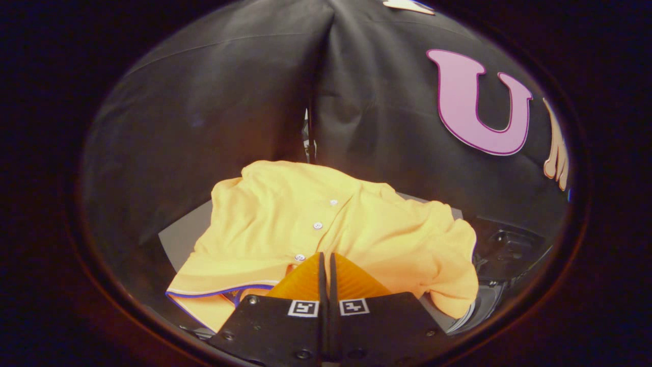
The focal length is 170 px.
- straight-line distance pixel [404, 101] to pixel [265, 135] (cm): 33.9
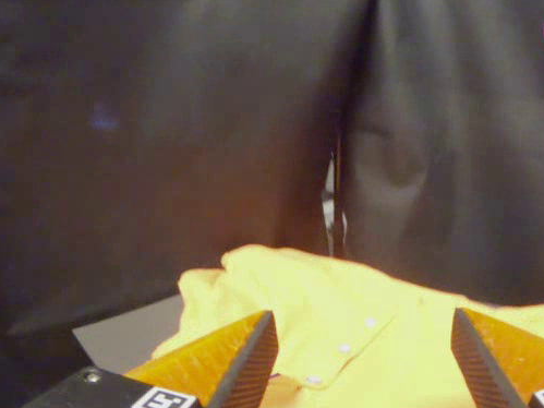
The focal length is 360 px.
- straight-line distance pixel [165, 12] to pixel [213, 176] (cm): 21.8
